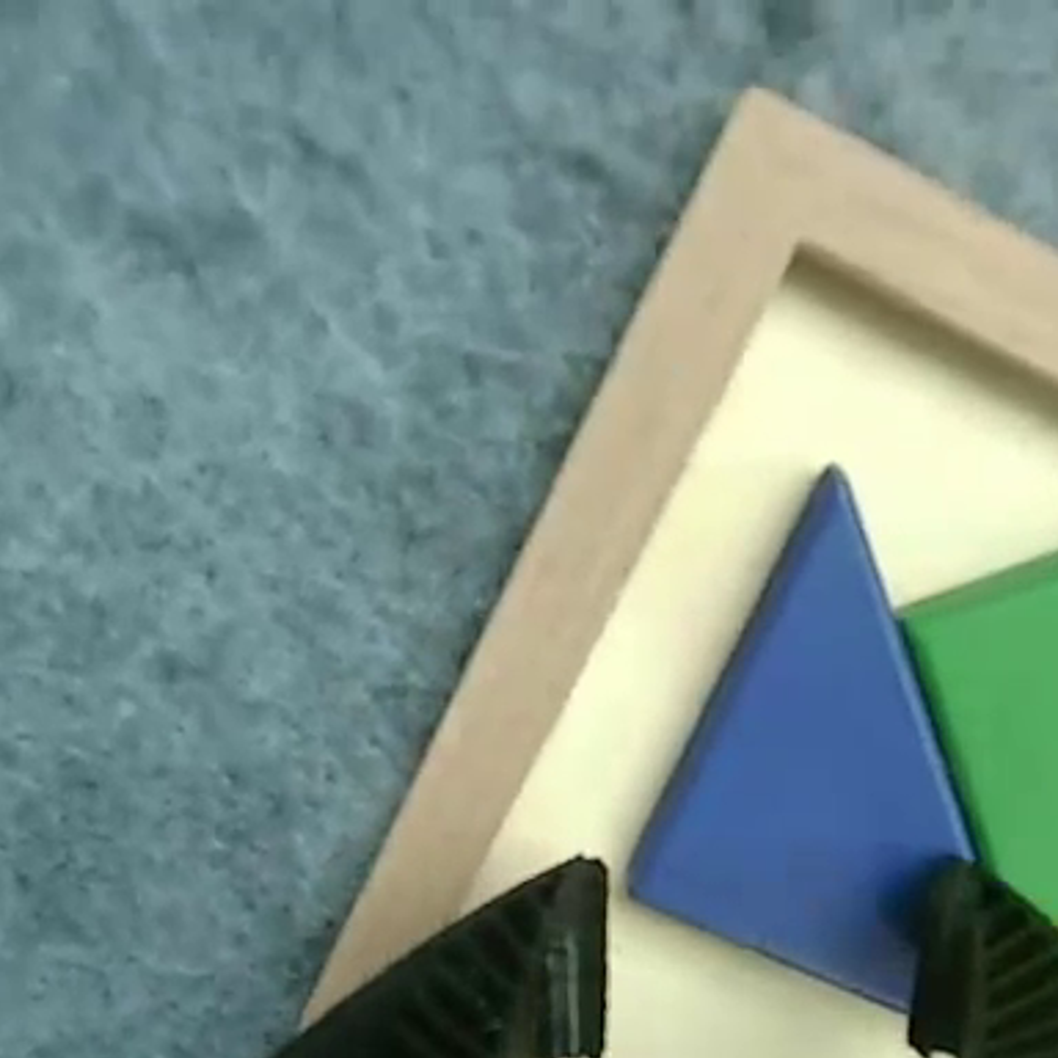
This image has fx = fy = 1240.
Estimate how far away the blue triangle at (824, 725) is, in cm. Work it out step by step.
Actual size: about 2.4 cm
Endpoints: (722, 680), (951, 782)
Apparent size = sqrt((951 - 722)^2 + (782 - 680)^2) = 251 px
Distance = focal length * actual size / apparent size = 1240 * 2.4 / 251 = 11.9 cm
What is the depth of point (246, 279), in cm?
11.7
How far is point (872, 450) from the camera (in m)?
0.118
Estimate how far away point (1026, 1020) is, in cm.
9.8
